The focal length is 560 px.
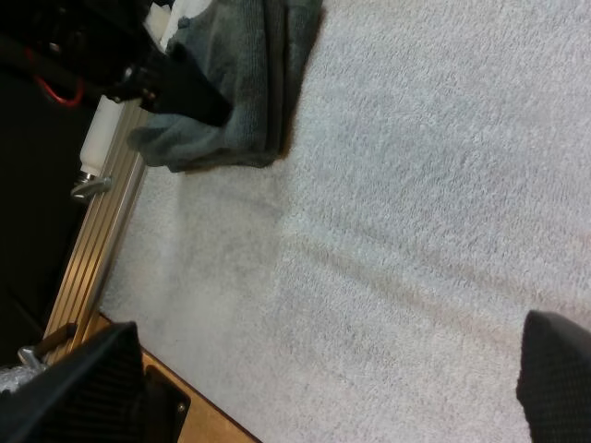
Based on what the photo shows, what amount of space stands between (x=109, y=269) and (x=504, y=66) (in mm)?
499

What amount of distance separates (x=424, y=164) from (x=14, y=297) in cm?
89.9

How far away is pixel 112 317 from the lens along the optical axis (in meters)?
0.648

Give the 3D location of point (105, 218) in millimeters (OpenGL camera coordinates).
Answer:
(-240, 15, -691)

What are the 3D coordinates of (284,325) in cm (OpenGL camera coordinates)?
(-1.4, -7.6, -45.2)

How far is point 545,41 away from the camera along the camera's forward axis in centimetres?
35.5

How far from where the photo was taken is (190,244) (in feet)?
1.880

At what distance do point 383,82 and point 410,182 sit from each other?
0.092 metres

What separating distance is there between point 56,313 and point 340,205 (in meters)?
0.456

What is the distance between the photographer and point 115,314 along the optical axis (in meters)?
0.647

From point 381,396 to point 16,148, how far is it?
2.744 feet

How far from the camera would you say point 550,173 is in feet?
1.088

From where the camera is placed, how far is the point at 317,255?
444 mm

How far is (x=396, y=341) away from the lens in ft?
1.231

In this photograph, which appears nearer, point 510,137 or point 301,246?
point 510,137

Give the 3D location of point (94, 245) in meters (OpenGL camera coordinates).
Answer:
(-0.255, -0.018, -0.696)

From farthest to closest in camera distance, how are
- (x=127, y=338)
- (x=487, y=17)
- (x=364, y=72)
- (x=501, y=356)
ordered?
(x=364, y=72) > (x=487, y=17) > (x=501, y=356) > (x=127, y=338)

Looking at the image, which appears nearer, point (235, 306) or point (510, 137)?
point (510, 137)

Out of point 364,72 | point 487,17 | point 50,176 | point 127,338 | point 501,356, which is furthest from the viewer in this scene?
point 50,176

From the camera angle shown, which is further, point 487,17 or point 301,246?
point 301,246

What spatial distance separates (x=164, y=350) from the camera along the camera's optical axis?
56.0cm

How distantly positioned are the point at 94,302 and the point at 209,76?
1.064 ft

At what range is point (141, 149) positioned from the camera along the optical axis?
1.725 feet
